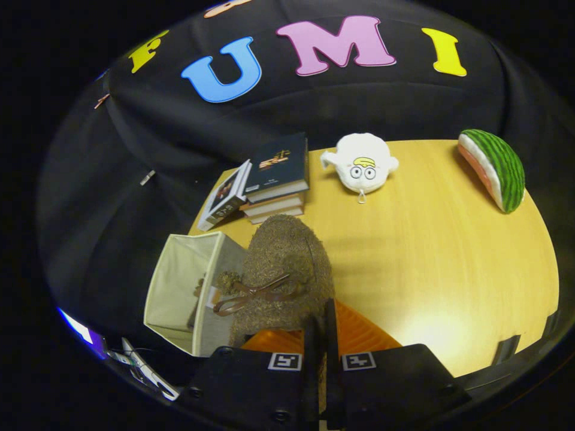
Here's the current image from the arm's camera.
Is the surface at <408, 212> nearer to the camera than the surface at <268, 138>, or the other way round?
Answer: The surface at <408, 212> is closer.
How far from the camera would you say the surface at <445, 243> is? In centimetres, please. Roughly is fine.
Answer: I'd estimate 30 cm.
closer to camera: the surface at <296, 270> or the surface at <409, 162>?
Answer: The surface at <296, 270> sits closer.
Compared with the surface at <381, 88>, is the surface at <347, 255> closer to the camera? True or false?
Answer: True.
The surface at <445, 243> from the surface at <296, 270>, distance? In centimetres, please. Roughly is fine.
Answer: Around 36 cm, point to point.
